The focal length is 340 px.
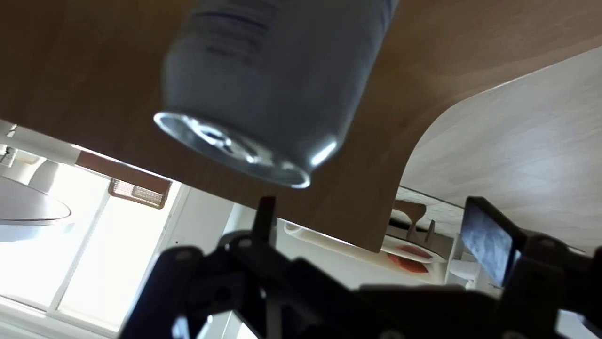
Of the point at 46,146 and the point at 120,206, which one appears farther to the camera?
the point at 120,206

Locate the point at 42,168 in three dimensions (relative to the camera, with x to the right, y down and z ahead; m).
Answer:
(-2.876, -0.018, 3.803)

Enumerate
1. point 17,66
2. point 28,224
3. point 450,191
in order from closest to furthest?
point 17,66
point 28,224
point 450,191

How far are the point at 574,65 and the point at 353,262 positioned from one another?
4.964 m

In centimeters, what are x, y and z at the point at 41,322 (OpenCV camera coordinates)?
(-308.4, 180.2, 407.1)

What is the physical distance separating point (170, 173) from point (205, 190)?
0.093 feet

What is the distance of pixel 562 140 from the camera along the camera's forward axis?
1496mm

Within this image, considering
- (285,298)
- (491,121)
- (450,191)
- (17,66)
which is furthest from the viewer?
(450,191)

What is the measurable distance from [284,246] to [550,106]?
4.717m

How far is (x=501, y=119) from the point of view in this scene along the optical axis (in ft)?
4.915

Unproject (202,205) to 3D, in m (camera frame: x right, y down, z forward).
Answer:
(-1.329, 0.463, 4.550)

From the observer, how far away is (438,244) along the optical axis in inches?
180.74

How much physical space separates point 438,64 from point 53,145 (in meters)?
3.391

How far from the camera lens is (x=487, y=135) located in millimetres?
1679

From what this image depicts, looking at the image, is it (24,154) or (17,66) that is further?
(24,154)

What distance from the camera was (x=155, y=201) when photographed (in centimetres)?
286.0

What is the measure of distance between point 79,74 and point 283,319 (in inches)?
9.24

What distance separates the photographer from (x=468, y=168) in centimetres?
216.6

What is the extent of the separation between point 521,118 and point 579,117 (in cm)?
19.1

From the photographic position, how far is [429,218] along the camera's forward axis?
4.077 meters

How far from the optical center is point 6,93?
231mm

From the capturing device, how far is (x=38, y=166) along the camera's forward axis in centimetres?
381.1

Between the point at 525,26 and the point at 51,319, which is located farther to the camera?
the point at 51,319
